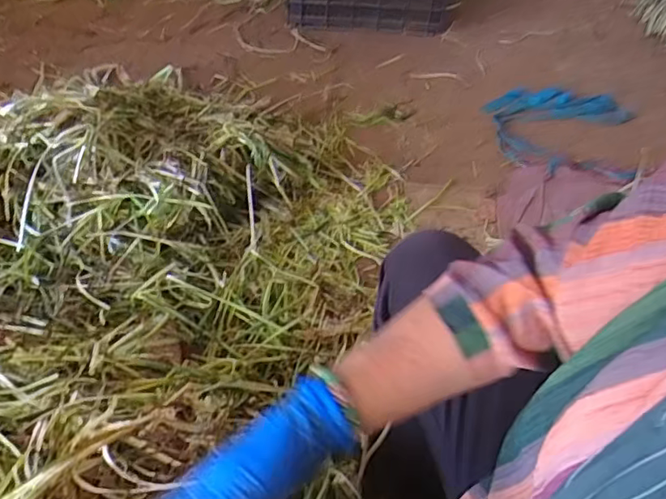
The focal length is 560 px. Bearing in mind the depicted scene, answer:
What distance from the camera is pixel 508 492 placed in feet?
1.227

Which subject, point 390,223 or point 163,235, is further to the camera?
point 390,223

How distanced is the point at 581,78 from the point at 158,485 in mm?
1521

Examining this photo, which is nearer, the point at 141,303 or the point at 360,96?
the point at 141,303

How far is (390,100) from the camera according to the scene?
1.434 metres

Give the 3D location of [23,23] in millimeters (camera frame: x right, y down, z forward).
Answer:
(-862, -628, 1551)

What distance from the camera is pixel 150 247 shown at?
3.287 feet

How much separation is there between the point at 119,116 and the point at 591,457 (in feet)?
3.292

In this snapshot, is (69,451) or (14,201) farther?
(14,201)

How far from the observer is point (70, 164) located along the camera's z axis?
3.318 feet

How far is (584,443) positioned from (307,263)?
0.788 meters

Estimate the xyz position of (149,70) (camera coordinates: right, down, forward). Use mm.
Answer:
(-519, -508, 1578)

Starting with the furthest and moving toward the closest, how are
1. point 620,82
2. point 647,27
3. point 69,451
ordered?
point 647,27 → point 620,82 → point 69,451

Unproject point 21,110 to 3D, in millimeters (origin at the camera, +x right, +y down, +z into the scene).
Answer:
(-569, -254, 1018)

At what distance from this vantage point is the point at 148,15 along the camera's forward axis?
164.7 centimetres

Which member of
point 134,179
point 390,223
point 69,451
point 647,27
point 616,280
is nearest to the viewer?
point 616,280

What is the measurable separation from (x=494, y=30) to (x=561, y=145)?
0.544m

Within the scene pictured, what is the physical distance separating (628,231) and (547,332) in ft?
0.364

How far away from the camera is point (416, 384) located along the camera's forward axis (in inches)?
15.13

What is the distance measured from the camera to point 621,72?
1.562 m

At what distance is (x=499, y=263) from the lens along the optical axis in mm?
394

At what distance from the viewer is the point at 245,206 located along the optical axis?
1.126 m

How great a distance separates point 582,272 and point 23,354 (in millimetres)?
656
